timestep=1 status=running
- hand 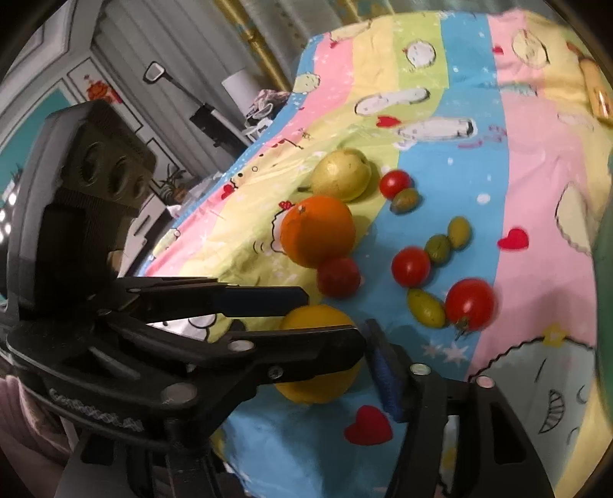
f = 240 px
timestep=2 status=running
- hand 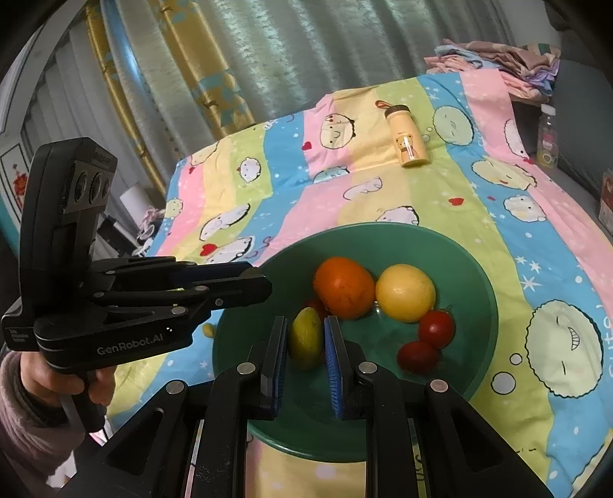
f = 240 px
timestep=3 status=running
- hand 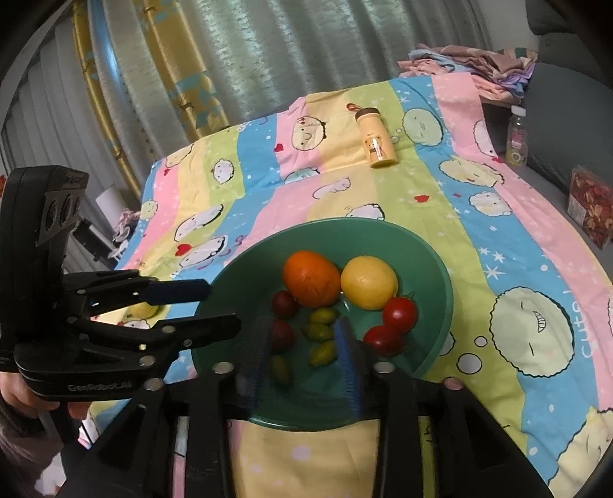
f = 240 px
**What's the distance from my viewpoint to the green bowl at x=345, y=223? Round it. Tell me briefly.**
It's about 24 centimeters away.

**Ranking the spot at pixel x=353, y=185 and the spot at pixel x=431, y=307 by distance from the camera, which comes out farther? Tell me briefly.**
The spot at pixel x=353, y=185 is more distant.

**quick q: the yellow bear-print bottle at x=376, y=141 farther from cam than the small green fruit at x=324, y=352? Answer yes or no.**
Yes.

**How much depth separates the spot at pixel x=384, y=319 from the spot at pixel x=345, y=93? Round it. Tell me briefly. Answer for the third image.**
It's 30 centimeters deeper.

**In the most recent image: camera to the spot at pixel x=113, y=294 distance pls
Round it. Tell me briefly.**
Roughly 13 centimeters.

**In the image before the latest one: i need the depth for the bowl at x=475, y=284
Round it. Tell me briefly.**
Approximately 13 centimeters.

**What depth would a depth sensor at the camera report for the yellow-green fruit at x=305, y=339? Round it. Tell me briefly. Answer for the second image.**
Somewhere near 11 centimeters.

